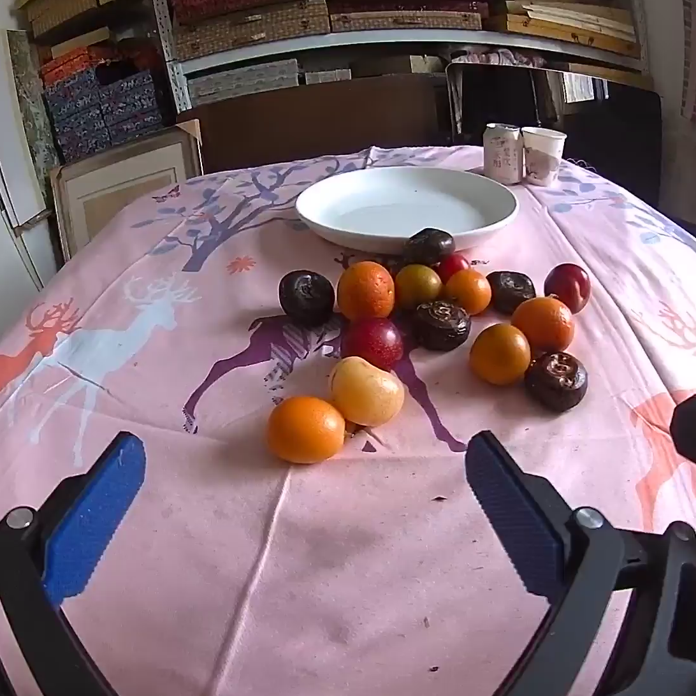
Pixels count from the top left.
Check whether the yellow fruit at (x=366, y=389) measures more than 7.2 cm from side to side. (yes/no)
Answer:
No.
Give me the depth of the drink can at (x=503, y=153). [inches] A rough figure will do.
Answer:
19 in.
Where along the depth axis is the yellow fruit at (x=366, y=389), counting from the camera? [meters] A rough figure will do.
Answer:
0.20 m.
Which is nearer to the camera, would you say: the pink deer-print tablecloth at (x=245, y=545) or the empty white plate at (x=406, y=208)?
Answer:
The pink deer-print tablecloth.
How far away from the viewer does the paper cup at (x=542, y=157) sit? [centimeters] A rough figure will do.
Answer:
47 cm.
